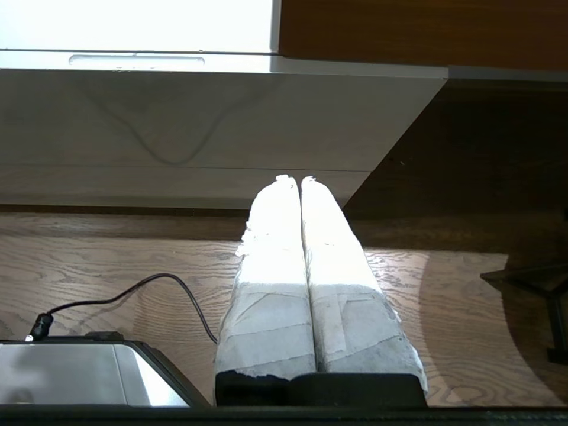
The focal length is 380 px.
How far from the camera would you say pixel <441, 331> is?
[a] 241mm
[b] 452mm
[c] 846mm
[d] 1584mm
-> [c]
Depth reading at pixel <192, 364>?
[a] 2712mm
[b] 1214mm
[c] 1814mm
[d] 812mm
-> [d]
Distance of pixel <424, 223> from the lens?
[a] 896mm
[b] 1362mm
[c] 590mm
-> [a]
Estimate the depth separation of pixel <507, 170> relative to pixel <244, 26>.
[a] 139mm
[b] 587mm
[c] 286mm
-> [b]
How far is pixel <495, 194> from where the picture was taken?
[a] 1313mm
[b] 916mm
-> [b]
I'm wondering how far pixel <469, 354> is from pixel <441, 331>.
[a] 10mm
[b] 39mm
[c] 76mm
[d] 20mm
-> [c]
